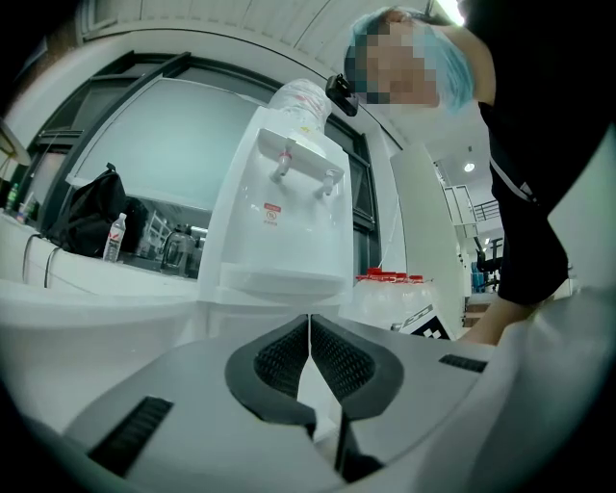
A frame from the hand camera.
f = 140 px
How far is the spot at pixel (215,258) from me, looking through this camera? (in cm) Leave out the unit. 15
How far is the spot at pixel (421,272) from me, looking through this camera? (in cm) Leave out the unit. 107
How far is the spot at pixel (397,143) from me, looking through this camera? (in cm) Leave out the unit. 205
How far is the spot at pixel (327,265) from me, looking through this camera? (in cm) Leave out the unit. 26
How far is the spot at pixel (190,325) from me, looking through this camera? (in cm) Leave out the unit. 13
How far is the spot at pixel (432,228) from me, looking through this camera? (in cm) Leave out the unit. 105
